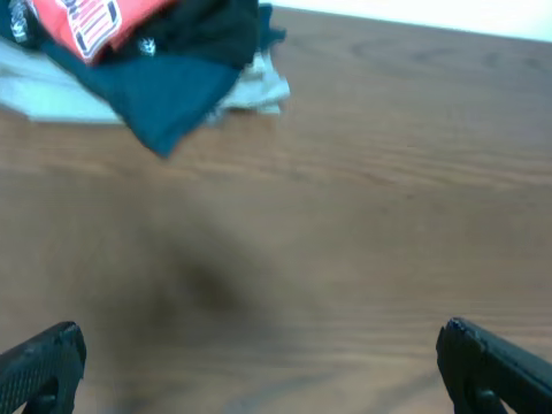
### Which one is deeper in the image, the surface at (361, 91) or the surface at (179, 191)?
the surface at (361, 91)

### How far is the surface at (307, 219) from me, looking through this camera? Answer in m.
~0.350 m

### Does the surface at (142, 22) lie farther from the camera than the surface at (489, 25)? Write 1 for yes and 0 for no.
0

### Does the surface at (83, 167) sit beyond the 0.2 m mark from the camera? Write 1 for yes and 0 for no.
1

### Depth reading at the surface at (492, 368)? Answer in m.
~0.076 m

